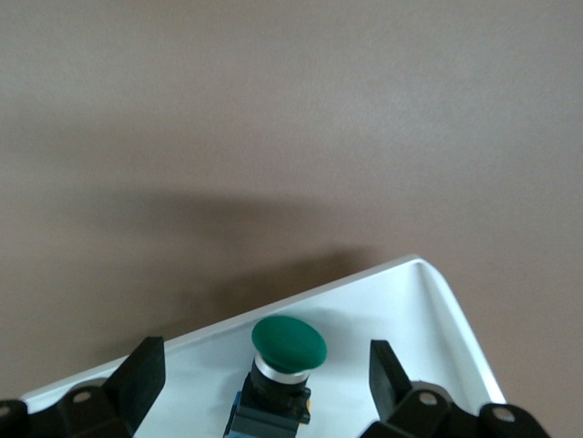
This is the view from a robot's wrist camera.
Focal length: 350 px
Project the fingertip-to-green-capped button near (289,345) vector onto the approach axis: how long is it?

roughly 1.6cm

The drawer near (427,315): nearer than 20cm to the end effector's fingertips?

yes

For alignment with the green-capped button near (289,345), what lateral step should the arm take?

0.9cm to the right

